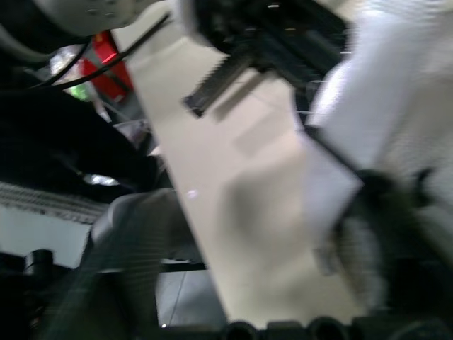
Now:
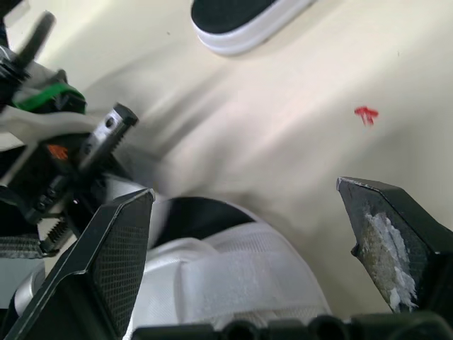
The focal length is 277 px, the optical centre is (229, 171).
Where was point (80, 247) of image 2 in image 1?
on the gripper
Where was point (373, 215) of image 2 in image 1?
on the gripper
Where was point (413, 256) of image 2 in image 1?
on the gripper
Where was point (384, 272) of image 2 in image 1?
on the gripper
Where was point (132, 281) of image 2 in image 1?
on the gripper
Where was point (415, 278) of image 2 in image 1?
on the gripper
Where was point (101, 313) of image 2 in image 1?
on the gripper
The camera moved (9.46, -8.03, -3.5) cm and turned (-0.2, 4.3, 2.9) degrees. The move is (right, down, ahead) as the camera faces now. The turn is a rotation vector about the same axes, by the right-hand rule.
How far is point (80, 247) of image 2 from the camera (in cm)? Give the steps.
In image 1: it moves with the camera, so can't triangulate
Depth by eye ≈ 6.4 cm
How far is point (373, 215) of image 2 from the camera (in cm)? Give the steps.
In image 1: it moves with the camera, so can't triangulate
Depth by eye ≈ 7.8 cm
